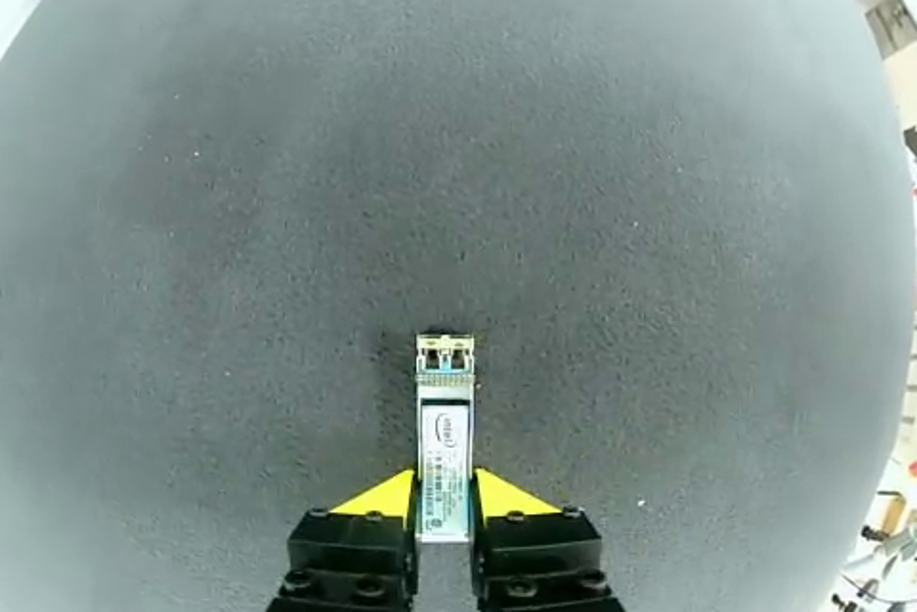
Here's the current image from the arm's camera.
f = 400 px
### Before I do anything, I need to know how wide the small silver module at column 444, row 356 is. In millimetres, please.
13 mm.

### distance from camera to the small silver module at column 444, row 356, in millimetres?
100 mm.

